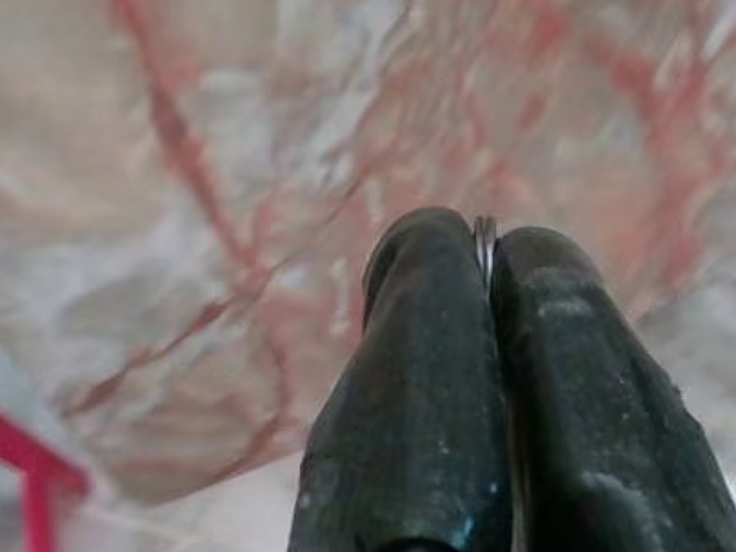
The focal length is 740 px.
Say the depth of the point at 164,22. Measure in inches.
About 13.6 in
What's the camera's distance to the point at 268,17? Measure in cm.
About 35.5 cm
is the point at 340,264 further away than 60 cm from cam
No
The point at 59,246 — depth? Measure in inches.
About 15.8 in
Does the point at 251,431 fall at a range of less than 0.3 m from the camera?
No
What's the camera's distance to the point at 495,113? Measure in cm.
About 43.0 cm
